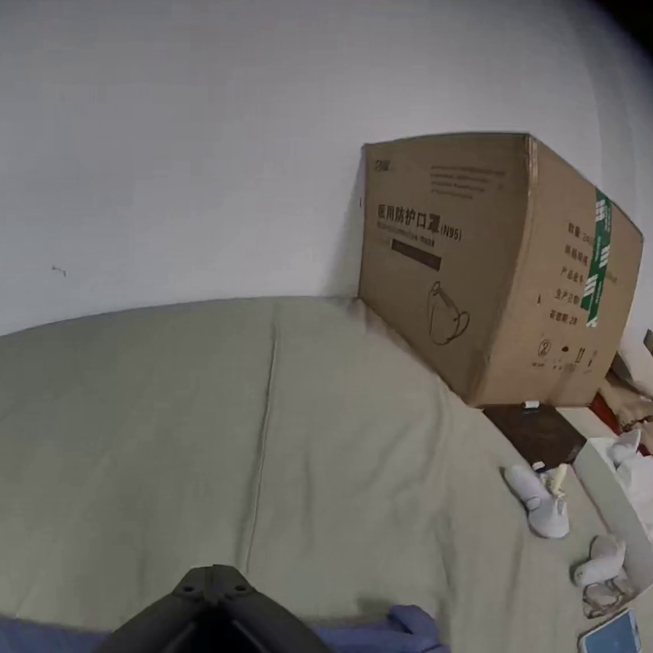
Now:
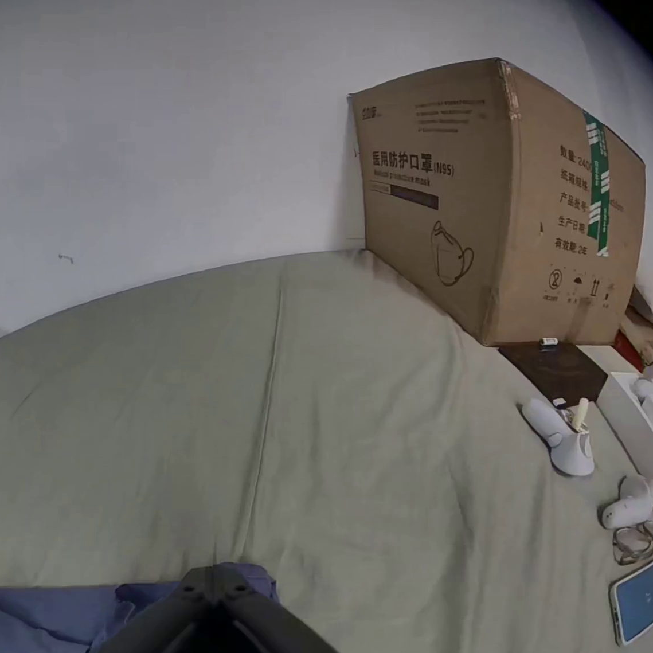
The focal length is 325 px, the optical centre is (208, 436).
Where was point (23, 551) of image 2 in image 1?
[0, 584]
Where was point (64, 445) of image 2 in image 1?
[46, 473]
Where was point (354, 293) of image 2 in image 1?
[347, 344]
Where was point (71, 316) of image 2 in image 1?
[58, 330]
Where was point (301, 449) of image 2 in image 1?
[295, 503]
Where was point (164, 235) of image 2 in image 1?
[163, 261]
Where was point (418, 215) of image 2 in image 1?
[417, 273]
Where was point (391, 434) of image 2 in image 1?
[381, 493]
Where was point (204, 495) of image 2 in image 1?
[197, 544]
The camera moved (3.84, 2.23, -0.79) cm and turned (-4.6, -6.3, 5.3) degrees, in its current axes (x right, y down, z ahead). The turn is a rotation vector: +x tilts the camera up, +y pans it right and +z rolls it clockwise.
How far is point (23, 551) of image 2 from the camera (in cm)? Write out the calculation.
Same point in image 1: (0, 584)
Lens distortion: too large to triangulate
Depth ≈ 34.0 cm
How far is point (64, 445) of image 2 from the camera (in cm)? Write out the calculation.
Same point in image 1: (46, 473)
Lens distortion: too large to triangulate
Depth ≈ 46.0 cm
